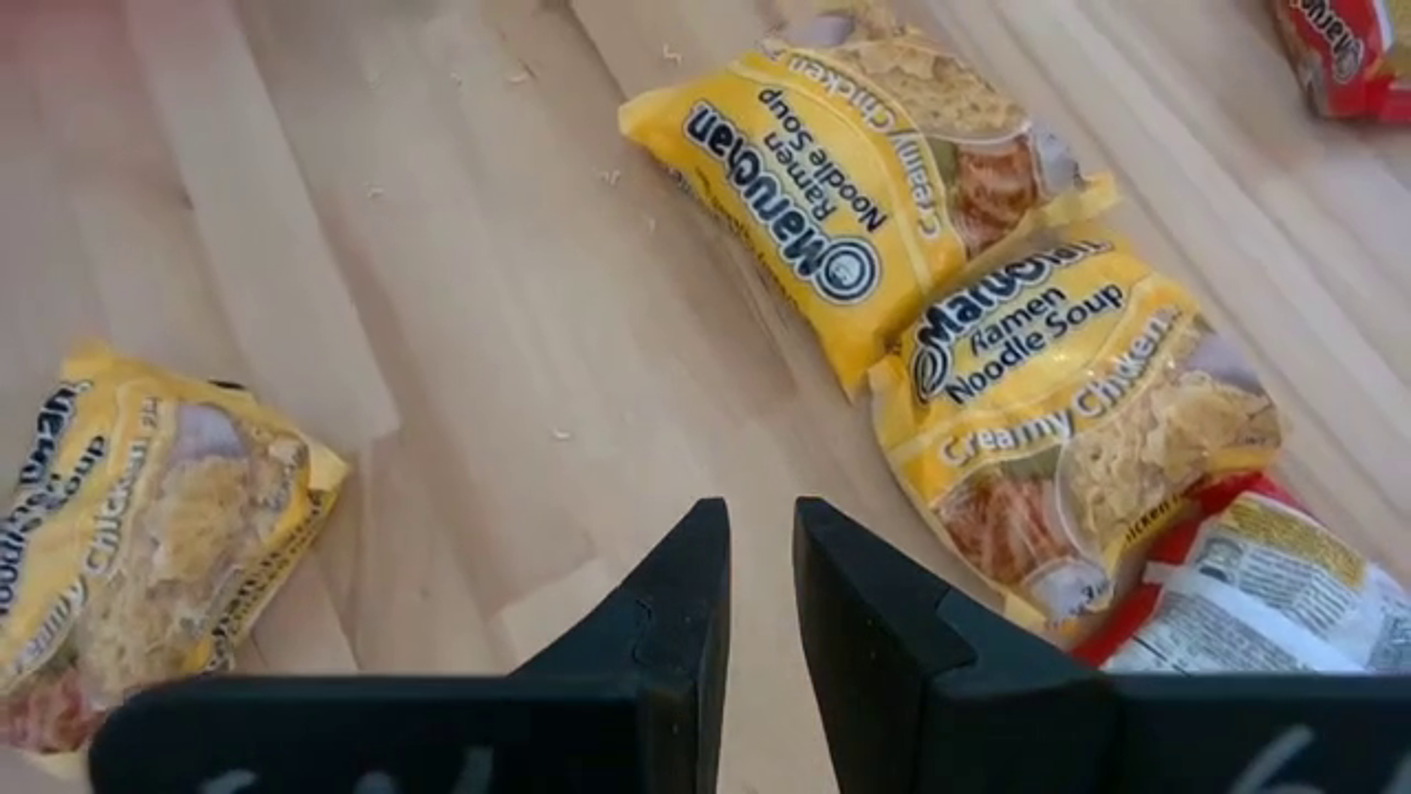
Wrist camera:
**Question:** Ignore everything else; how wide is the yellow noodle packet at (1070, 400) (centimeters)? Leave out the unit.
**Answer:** 12.0

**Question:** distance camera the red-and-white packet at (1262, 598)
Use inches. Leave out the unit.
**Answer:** 8.4

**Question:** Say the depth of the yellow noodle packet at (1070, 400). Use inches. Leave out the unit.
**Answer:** 8.8

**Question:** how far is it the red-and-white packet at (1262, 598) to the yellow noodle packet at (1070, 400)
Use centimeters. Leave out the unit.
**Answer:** 8.0

